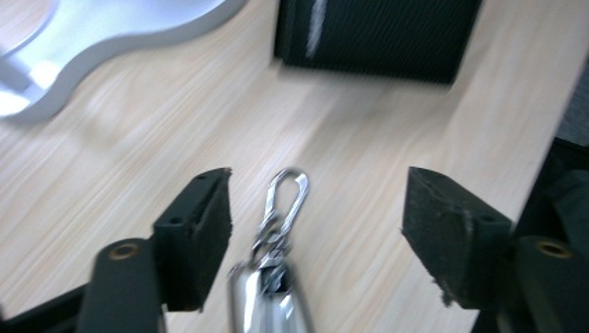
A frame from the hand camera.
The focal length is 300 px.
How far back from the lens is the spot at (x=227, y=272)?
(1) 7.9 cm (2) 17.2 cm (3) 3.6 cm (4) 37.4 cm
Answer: (2)
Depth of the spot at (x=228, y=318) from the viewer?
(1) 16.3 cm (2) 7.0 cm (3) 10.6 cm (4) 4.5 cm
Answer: (1)
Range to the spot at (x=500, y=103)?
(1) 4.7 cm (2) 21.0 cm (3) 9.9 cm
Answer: (2)
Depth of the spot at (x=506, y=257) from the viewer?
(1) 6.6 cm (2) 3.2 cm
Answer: (1)
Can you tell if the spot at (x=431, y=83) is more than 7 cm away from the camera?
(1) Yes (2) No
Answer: (1)
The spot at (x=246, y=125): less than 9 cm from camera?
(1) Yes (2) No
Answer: (2)
